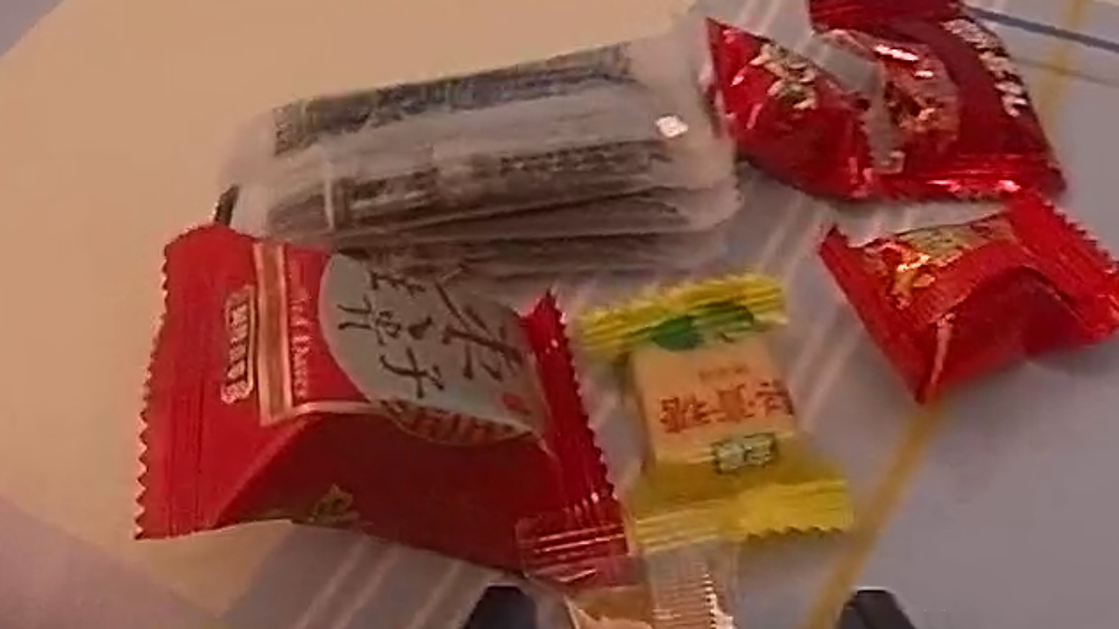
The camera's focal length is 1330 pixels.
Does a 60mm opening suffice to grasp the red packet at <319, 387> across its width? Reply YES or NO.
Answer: YES
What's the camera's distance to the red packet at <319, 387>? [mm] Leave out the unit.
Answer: 159
